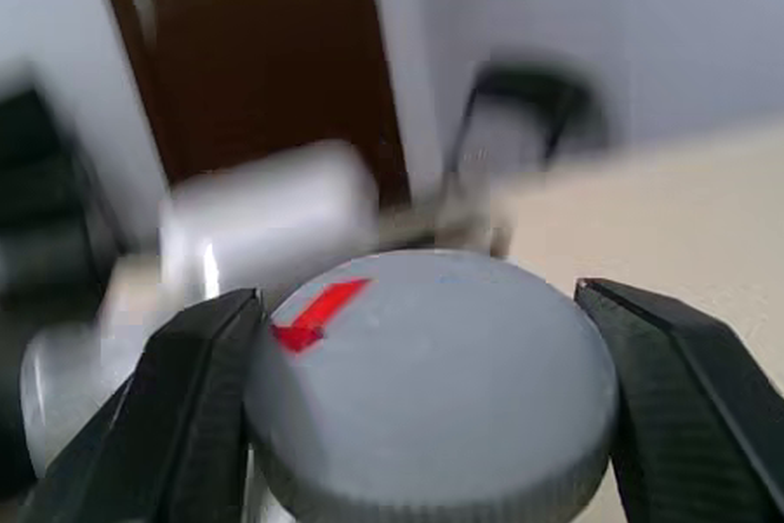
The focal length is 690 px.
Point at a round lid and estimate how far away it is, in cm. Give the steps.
Pixel: (435, 395)
Opposite edges: (247, 407), (616, 407)
Apparent size = 616 − 247 = 369 px
True size ≈ 4.4 cm
Depth = focal length × true size / apparent size = 690 × 4.4 / 369 = 8.2 cm
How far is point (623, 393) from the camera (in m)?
0.084
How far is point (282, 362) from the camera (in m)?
0.086
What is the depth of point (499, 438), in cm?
7.6
